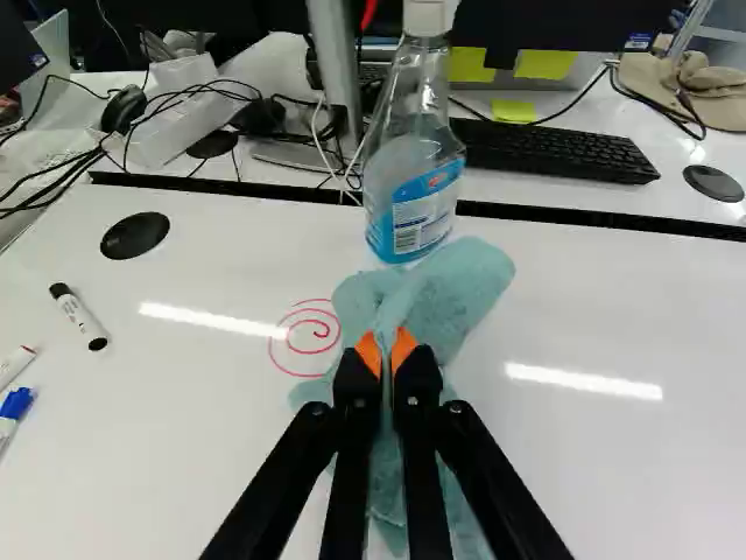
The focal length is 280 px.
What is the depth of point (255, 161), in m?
0.449
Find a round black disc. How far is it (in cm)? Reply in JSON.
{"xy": [134, 236], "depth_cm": 36.6}
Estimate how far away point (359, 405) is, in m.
0.124
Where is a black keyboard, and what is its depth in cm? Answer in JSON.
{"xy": [554, 149], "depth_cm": 40.7}
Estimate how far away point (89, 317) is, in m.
0.292
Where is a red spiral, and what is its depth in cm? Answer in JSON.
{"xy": [309, 338], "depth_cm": 28.4}
